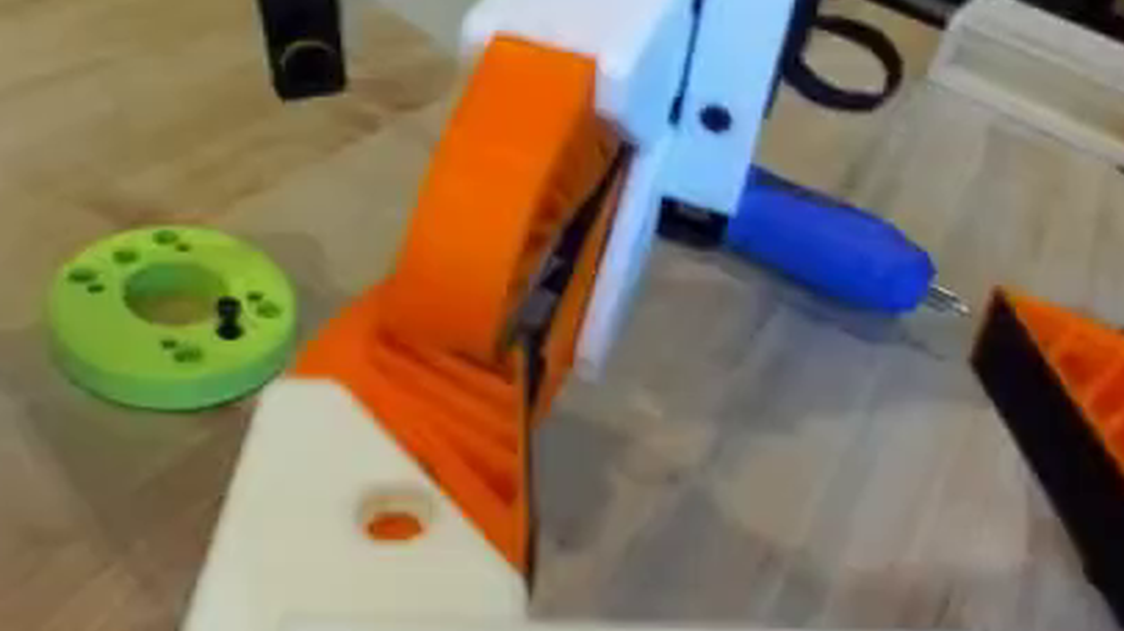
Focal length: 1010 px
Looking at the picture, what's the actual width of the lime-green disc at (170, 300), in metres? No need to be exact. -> 0.08 m
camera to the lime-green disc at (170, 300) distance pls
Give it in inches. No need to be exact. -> 15 in
